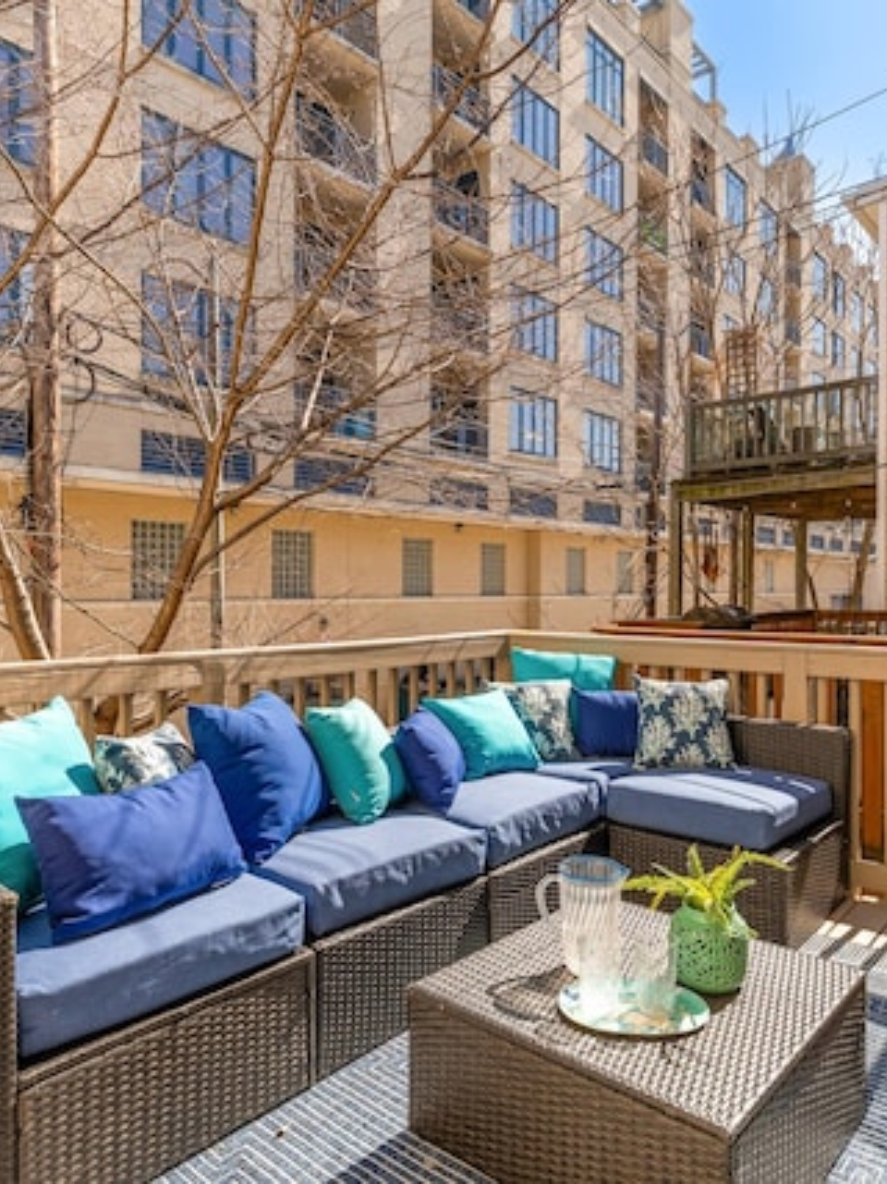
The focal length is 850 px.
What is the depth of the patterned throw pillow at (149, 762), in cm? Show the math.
Opposite edges: (93, 768), (192, 747)
Real size ≈ 29.3 cm
Size in the image = √((192 - 93)² + (768 - 747)²) = 101 px
Distance = focal length · real size / size in the image = 850 · 29.3 / 101 = 246.6 cm
